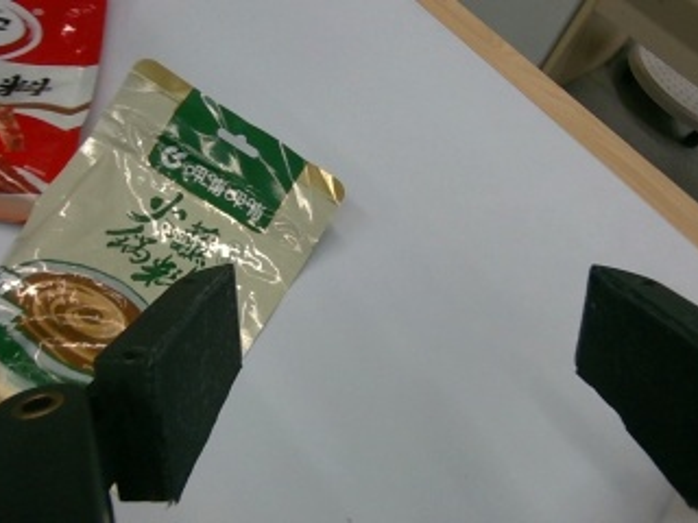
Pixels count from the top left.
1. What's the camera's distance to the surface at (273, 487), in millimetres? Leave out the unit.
202
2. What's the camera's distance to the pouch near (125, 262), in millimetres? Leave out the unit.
222
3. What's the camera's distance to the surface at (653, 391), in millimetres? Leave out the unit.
77
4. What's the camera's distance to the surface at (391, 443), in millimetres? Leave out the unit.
222
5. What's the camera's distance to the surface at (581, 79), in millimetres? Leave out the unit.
1627
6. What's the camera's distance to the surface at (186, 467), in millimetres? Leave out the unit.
74
